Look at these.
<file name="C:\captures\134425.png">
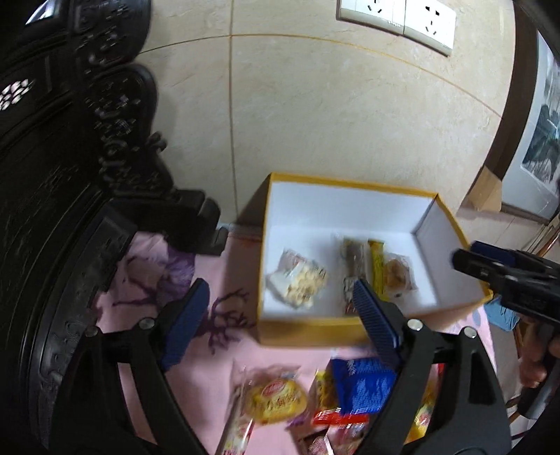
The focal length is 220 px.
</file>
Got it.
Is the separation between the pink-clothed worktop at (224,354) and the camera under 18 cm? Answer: No.
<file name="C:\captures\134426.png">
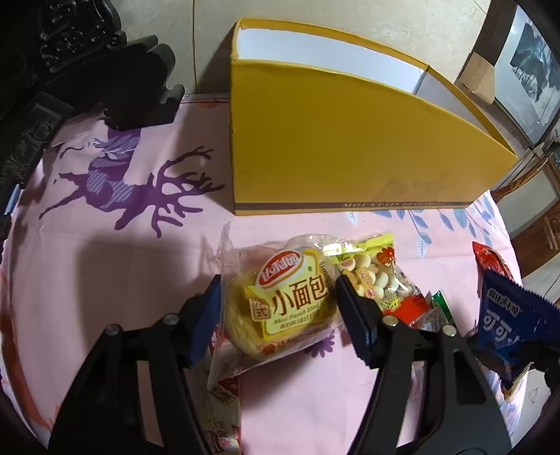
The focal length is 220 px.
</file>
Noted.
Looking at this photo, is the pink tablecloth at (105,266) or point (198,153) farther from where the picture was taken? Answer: point (198,153)
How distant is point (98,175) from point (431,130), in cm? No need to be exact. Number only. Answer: 30
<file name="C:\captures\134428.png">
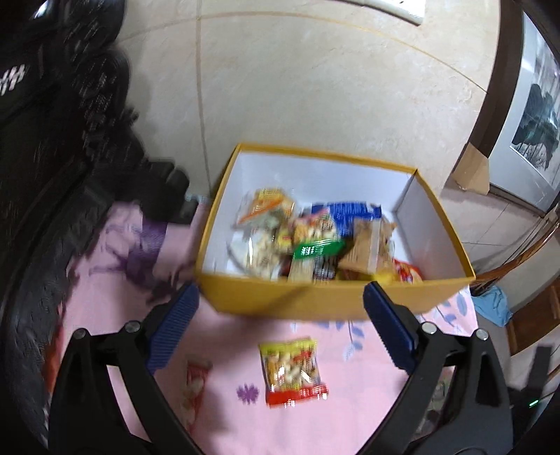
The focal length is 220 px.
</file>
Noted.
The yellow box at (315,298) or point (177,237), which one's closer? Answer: yellow box at (315,298)
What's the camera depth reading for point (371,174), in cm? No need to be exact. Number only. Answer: 34
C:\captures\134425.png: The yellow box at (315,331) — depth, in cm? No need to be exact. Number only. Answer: 18
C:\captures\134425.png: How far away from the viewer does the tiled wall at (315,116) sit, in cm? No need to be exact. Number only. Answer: 26
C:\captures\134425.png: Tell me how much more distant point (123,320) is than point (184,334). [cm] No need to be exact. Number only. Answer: 16
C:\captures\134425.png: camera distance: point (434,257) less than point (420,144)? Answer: No.
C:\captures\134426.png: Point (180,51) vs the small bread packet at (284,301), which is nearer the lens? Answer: small bread packet at (284,301)
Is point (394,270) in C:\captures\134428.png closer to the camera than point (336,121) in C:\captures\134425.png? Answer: Yes.
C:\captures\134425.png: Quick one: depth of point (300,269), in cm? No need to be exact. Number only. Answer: 30
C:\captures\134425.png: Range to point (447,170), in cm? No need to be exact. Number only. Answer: 30
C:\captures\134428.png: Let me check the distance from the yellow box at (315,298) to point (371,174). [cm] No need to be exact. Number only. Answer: 25
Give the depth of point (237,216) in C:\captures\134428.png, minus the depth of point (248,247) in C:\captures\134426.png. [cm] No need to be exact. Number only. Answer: 19
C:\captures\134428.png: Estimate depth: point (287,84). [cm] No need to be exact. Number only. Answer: 25
